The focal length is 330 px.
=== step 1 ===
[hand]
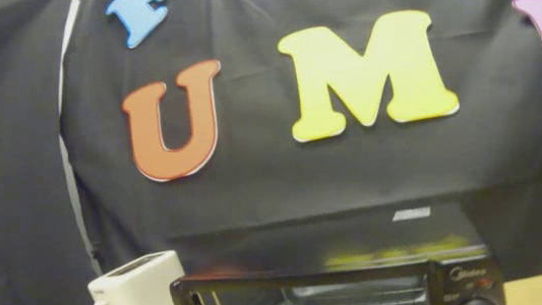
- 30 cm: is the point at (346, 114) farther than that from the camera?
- yes
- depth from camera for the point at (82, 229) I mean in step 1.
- 92.6 cm
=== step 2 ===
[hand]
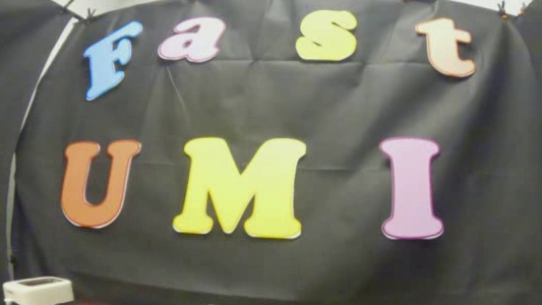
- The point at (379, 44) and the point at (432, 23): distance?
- 23.9 cm
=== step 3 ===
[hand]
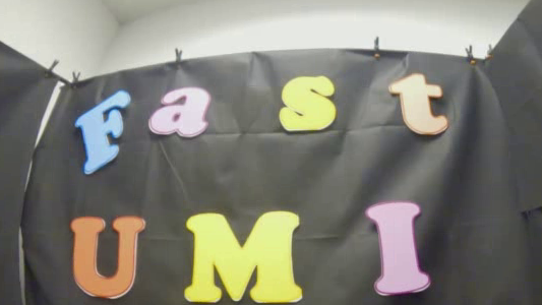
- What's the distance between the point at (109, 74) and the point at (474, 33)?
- 205.2 cm
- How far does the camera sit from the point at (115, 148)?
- 115.4 cm
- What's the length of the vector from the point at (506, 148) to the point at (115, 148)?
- 140.4 cm
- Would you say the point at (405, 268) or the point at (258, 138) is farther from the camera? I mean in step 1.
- the point at (258, 138)
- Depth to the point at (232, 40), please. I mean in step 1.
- 78.2 cm
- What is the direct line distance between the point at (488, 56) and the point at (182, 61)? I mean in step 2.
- 102.0 cm
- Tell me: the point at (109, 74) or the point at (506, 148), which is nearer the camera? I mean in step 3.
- the point at (506, 148)
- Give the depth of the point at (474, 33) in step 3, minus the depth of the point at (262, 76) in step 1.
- 91.2 cm
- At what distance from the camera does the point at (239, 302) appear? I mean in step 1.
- 41.5 cm
